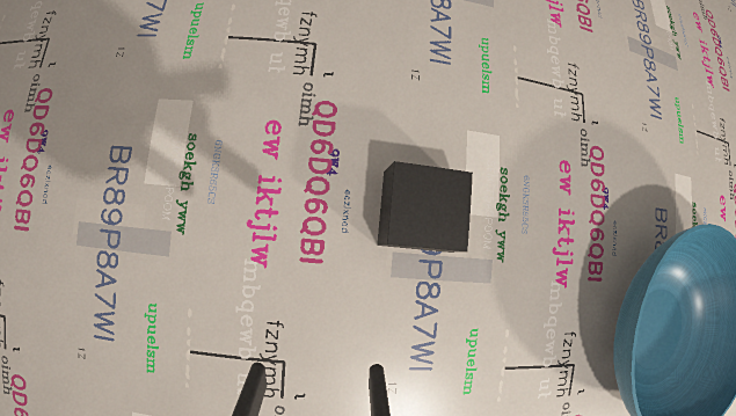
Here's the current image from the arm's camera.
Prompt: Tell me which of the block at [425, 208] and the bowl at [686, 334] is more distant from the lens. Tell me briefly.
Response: The bowl, I'd say.

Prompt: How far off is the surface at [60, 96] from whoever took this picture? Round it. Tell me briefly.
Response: Close to 0.25 m.

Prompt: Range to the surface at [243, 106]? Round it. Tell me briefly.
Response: It's about 0.27 m away.

